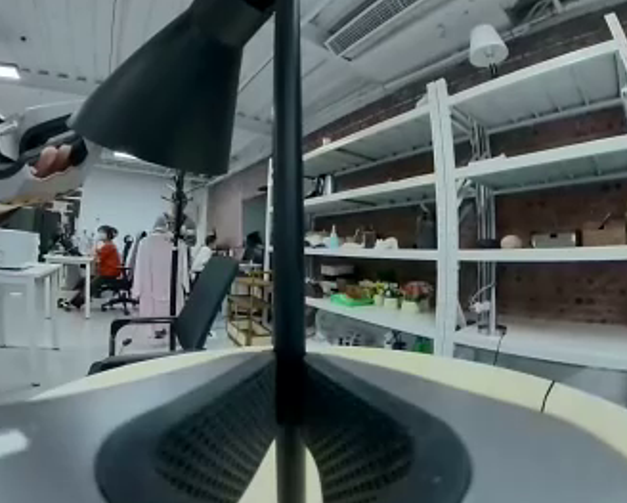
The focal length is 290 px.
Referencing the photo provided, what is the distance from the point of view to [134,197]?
4.25 metres

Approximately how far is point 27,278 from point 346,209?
8.301 ft

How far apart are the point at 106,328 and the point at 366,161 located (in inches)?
128.60

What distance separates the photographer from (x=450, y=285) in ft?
4.51

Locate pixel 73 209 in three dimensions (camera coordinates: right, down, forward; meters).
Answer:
(-4.251, -0.648, 4.123)

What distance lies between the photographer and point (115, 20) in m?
1.61

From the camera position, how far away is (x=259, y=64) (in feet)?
8.06

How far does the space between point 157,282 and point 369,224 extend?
1.86m

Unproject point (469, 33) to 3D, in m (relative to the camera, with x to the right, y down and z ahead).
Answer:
(1.098, -1.442, 1.522)

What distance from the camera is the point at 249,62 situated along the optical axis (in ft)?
7.93

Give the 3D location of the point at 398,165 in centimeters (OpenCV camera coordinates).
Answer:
(73.0, -71.7, 233.8)

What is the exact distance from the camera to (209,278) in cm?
115.7

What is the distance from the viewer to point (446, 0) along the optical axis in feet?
4.31

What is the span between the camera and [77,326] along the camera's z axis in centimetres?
262.7

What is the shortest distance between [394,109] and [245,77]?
1.61 metres

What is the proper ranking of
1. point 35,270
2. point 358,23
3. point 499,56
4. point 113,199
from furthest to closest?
point 113,199 > point 358,23 > point 35,270 > point 499,56

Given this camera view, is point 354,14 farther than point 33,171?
Yes

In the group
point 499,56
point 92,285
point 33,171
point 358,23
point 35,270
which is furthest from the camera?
point 92,285

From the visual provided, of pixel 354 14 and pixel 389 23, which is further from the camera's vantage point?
pixel 354 14

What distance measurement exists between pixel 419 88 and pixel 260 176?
2.53 meters

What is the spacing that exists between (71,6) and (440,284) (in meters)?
3.27

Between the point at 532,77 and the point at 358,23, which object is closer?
the point at 532,77

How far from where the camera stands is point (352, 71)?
2.55m
